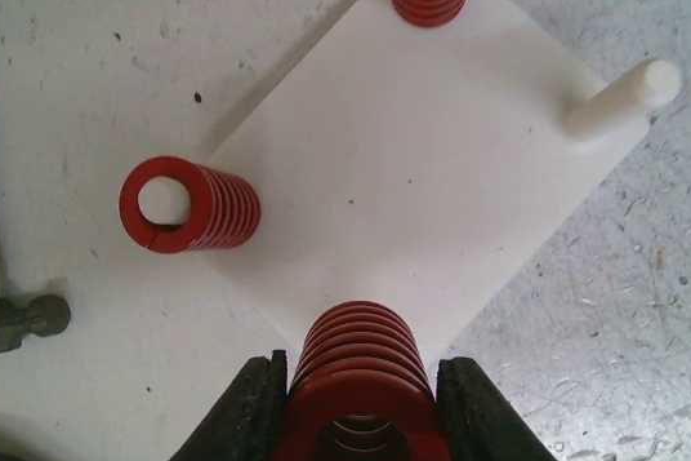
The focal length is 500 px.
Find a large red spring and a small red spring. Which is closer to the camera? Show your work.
Large red spring: pixel (362, 446), depth: about 9.9 cm
Small red spring: pixel (224, 207), depth: about 16.1 cm
Compare the depths: 9.9 < 16.1
Closer to the camera: large red spring
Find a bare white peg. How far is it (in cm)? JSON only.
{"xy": [649, 87], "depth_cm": 13.6}
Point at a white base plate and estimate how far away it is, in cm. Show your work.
Position in the image: (411, 164)
Edge pixels: (267, 317), (538, 27)
Size in the image = sqrt((538 - 267)^2 + (317 - 27)^2) = 397 px
Real size: about 16.7 cm
Depth = focal length * real size / size in the image = 500 * 16.7 / 397 = 21.0 cm
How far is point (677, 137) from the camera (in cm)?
20.5
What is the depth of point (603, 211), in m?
0.205
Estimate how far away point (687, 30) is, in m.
0.207
